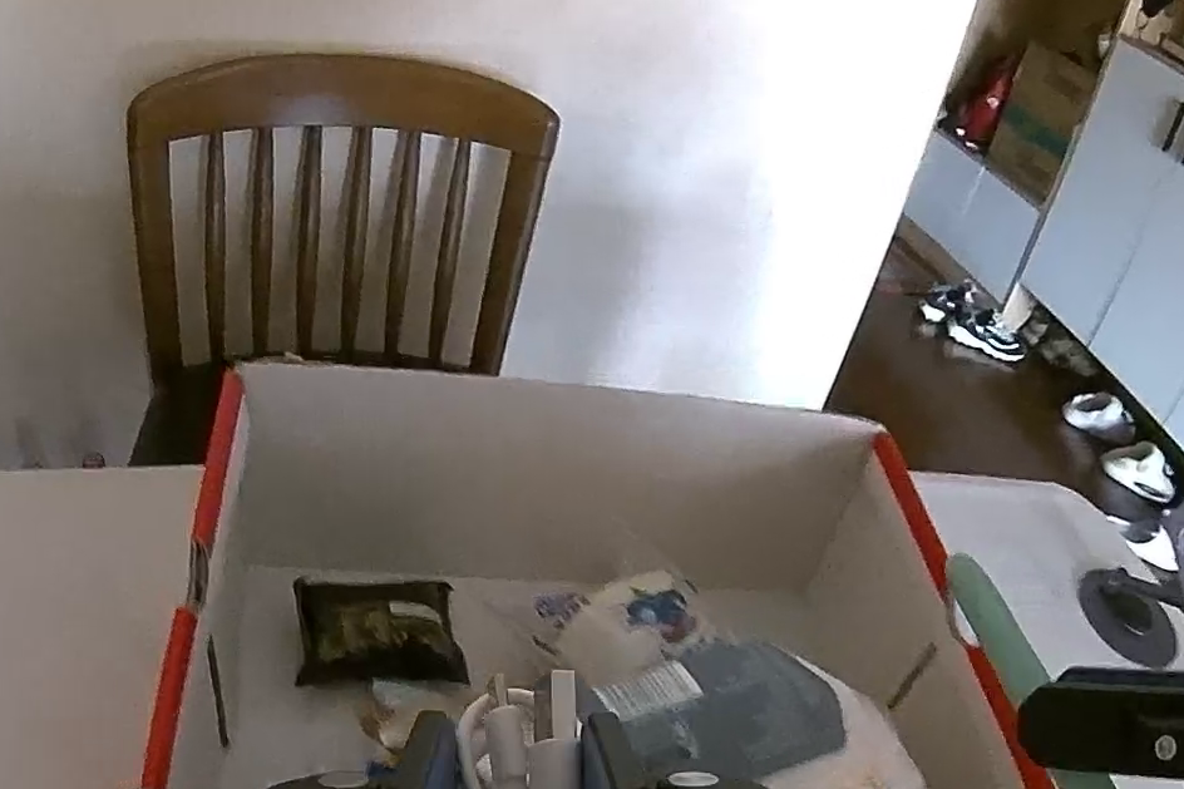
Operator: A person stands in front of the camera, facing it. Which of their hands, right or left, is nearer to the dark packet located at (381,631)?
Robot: Right.
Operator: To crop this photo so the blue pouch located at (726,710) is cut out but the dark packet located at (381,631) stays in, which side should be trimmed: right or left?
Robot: Right.
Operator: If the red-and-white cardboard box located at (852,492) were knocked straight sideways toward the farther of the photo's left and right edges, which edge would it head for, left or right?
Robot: Left.
